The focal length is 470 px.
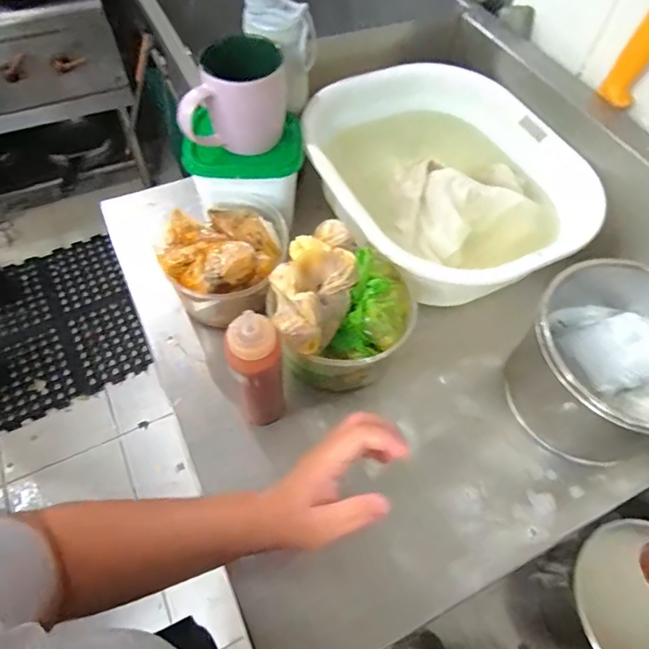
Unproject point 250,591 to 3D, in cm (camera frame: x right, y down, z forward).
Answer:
(-6.4, 23.3, 41.1)

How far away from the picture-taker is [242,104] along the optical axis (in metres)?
0.467

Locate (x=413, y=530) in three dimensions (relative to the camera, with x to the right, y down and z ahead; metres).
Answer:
(0.083, 0.192, 0.438)

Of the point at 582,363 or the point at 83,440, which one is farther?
the point at 83,440

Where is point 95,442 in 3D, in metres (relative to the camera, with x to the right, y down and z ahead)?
(-0.621, 0.320, 1.280)

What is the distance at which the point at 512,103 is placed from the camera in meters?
0.689

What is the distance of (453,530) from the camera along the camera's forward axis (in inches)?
17.43

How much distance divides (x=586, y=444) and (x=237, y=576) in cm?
36.1

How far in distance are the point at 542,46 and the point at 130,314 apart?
1.277 metres

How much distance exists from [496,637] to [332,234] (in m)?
0.601

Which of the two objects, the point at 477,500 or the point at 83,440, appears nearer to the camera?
the point at 477,500

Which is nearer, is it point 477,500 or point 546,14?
point 477,500

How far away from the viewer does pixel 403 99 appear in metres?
0.668

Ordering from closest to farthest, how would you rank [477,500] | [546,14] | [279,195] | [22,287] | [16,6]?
[477,500] → [279,195] → [546,14] → [16,6] → [22,287]

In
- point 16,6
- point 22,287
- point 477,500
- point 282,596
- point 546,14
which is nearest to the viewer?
point 282,596

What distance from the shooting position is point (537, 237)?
0.593 metres

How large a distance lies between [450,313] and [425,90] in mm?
341

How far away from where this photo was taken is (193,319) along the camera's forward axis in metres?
0.535

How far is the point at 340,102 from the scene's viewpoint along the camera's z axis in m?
0.621

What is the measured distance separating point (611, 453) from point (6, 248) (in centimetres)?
189.2

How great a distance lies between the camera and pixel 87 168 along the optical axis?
1.658 m

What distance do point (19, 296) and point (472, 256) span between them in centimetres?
153.5

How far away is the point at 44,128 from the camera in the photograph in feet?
4.766
